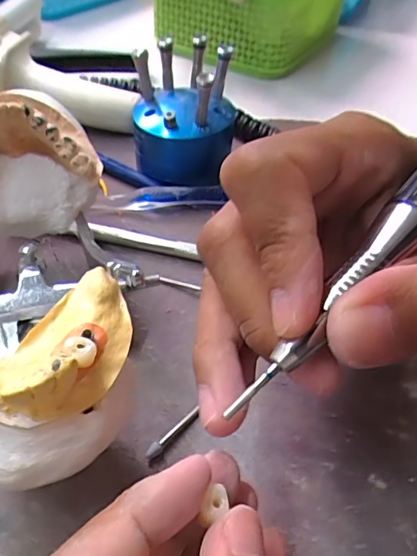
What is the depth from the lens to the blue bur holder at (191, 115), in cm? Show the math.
Edges: (197, 35), (196, 186)
True span across the view ≈ 8.8 cm
Span in pixels = √((197 − 196)² + (186 − 35)²) = 151 px
Focal length ≈ 490 px
Distance = focal length × true span ÷ span in pixels = 490 × 8.8 ÷ 151 = 28.6 cm
